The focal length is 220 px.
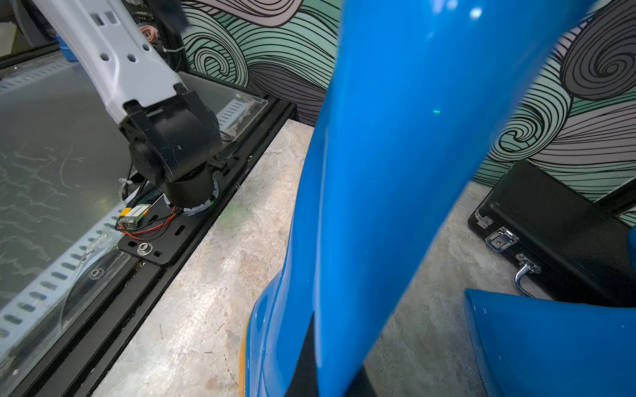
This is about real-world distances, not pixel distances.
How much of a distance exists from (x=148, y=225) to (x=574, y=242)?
2.069 ft

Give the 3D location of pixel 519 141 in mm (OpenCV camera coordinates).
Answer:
(395, -102, 449)

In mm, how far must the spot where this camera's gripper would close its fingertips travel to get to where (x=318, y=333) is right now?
37

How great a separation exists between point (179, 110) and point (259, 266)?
196 millimetres

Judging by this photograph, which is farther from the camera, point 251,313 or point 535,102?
point 535,102

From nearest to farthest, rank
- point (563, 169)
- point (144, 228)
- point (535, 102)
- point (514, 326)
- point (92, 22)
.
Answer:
point (92, 22)
point (514, 326)
point (144, 228)
point (535, 102)
point (563, 169)

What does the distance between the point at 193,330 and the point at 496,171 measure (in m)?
0.618

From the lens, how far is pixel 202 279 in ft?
0.919

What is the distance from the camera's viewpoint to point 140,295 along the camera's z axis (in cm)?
25.9

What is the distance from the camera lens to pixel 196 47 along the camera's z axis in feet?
1.691

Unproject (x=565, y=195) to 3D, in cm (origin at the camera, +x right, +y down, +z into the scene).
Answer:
(45.0, -0.2, 41.3)

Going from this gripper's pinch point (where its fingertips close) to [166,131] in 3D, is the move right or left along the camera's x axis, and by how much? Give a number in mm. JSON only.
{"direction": "left", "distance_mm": 156}

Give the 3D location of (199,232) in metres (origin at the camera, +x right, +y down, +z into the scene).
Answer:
(-0.174, 0.047, 0.313)

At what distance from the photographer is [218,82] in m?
0.551

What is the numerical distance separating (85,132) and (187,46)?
28.0 cm

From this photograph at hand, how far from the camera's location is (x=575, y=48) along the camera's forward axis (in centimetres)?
34.0

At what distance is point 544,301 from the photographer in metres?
0.280

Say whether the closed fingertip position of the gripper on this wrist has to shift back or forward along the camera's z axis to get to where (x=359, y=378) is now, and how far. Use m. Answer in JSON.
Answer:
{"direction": "back", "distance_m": 0.036}

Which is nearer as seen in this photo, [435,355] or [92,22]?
[92,22]

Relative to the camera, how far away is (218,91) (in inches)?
20.63

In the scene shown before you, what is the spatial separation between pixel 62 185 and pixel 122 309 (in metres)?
0.213

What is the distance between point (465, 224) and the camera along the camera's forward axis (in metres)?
0.411

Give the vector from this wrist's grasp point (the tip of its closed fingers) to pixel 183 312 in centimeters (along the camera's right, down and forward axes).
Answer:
(-16.1, 7.3, 16.1)

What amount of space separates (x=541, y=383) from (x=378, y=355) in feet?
0.524

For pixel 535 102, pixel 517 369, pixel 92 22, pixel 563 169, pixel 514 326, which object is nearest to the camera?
pixel 92 22

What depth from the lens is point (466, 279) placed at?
0.343 m

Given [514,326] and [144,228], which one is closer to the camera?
[514,326]
